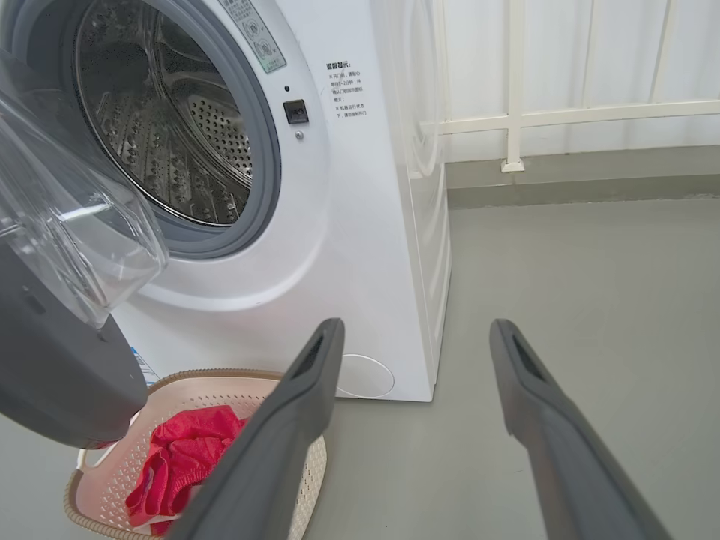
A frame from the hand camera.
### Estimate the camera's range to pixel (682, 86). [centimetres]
Roughly 89.6 cm.

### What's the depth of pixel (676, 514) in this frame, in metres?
0.360 m or so.

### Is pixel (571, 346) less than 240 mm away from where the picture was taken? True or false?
false

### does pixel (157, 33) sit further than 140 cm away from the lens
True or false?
false

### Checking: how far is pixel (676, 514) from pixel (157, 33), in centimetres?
Roughly 98.2 cm.

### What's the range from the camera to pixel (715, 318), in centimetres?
It's 55.6 cm away.

